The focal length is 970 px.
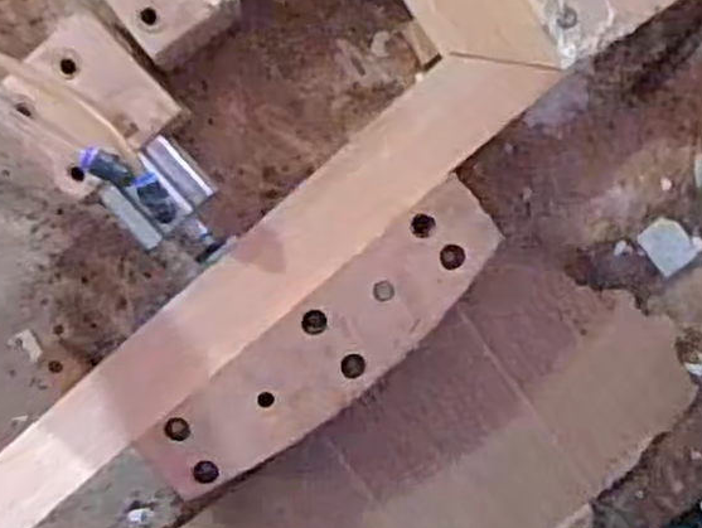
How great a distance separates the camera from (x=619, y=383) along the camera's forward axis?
0.660 meters

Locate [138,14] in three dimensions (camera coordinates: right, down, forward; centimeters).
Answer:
(-12.1, -14.2, 55.2)

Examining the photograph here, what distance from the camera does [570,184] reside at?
647 millimetres

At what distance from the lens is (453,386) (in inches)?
25.69

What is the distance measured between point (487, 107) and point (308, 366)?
187mm

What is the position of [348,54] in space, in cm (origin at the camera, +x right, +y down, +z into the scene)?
(-0.2, -13.4, 62.8)

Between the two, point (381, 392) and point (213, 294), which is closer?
point (213, 294)

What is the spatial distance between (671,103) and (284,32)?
25.6 centimetres

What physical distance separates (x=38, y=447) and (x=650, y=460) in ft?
1.316

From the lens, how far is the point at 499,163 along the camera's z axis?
638 mm

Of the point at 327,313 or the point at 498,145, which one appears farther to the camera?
the point at 498,145

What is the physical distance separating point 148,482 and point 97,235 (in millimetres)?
166

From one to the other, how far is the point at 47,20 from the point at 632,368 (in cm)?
44.4

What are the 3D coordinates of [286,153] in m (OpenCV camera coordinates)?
(-0.042, -0.072, 0.633)

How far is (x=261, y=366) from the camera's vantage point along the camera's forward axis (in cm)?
57.5

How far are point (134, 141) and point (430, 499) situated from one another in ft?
1.001

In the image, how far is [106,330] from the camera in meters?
0.627

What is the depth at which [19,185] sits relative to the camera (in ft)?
2.021

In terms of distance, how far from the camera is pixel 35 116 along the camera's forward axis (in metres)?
0.554

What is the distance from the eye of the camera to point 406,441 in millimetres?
651
